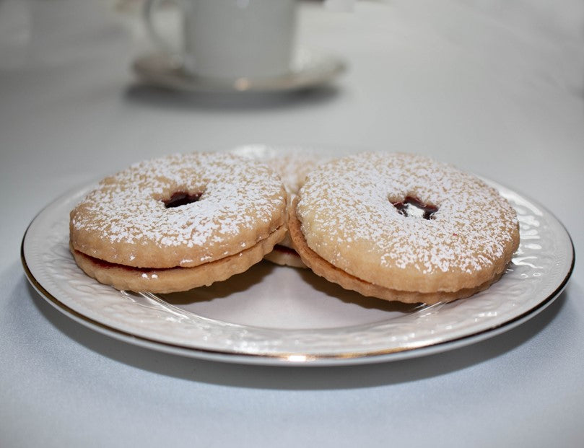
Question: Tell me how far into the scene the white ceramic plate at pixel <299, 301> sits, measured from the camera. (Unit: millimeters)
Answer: 305 millimeters or so.

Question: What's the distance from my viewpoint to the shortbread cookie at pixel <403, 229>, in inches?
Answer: I'd estimate 11.7 inches.

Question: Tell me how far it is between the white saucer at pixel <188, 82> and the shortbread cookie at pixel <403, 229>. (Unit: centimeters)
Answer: roughly 22.9 centimeters

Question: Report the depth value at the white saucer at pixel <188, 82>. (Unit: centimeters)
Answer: I'd say 49.2 centimeters.

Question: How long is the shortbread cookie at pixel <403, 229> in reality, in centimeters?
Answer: Approximately 7.6 centimeters.

